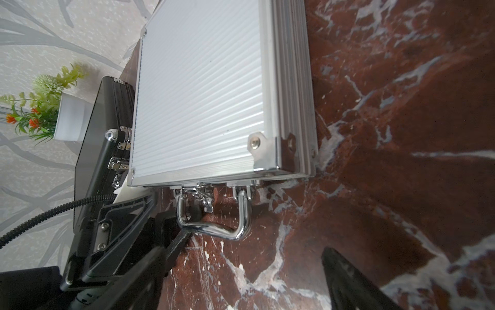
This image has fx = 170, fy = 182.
does the metal latch @ (117, 164) fall within 60 centimetres of gripper tips
Yes or no?
Answer: Yes.
